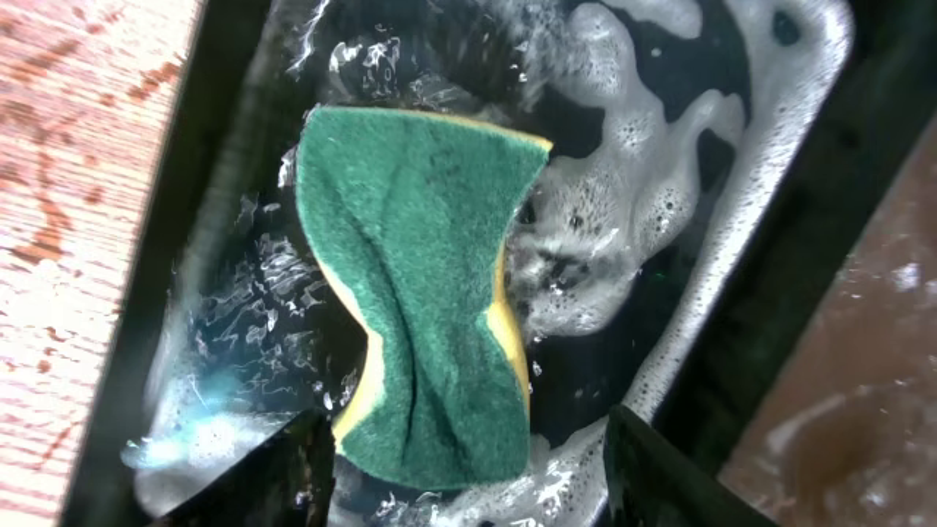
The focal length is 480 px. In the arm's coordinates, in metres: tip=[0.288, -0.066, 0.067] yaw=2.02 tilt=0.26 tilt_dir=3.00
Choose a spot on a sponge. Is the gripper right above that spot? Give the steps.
Sponge: at (417, 293)
Spot straight below the gripper: (443, 344)
Gap right in the picture ≈ -0.008 m
Gap up in the picture ≈ 0.016 m
Picture right, in the arm's axes = (cos(yaw), sin(yaw)) = (cos(2.02), sin(2.02)) = (-0.434, 0.901)
Picture up, in the arm's axes = (-sin(yaw), cos(yaw)) = (-0.901, -0.434)
Move = gap right · picture right + gap up · picture up = -0.008 · (-0.434, 0.901) + 0.016 · (-0.901, -0.434) = (-0.011, -0.014) m
Goal = tip + move = (0.288, -0.066) + (-0.011, -0.014) = (0.277, -0.080) m
Length of the move = √((-0.011)² + (-0.014)²) = 0.018 m
Lined up (within 0.02 m)? 0.018 < 0.02, so yes
